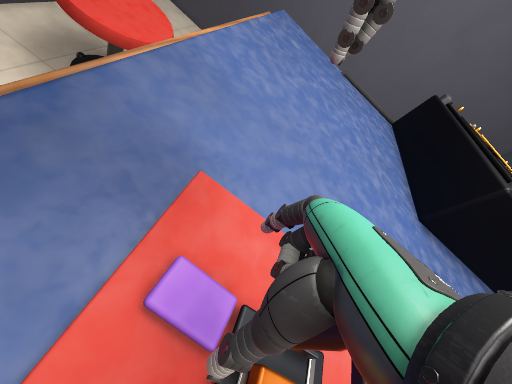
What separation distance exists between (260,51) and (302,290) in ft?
2.667

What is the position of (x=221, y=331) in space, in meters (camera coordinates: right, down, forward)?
(-0.037, 0.149, 0.232)

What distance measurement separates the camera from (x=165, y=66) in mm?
415

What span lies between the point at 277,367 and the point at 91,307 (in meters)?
0.203

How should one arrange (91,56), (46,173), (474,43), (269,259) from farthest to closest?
1. (474,43)
2. (91,56)
3. (269,259)
4. (46,173)

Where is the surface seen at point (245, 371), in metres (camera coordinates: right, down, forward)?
(-0.006, 0.104, 0.125)

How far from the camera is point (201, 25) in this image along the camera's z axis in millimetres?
2162

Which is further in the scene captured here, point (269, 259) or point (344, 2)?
point (344, 2)

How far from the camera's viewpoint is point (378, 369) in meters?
0.061

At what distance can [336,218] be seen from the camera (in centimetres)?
10.8

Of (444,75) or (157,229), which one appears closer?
(157,229)

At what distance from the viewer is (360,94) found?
1.314 meters

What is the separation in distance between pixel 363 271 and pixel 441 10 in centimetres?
244.8

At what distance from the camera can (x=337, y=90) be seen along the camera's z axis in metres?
1.052

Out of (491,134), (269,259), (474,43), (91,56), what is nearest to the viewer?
(269,259)

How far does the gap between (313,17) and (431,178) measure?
1.746 meters

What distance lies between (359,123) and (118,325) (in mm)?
1094

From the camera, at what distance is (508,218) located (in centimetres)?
70.5

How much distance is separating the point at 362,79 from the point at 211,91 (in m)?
2.097

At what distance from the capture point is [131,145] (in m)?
0.298

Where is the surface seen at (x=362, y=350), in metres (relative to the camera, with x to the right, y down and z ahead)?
(0.033, 0.048, 0.066)

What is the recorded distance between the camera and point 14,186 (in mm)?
208

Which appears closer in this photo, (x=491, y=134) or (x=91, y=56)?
(x=91, y=56)
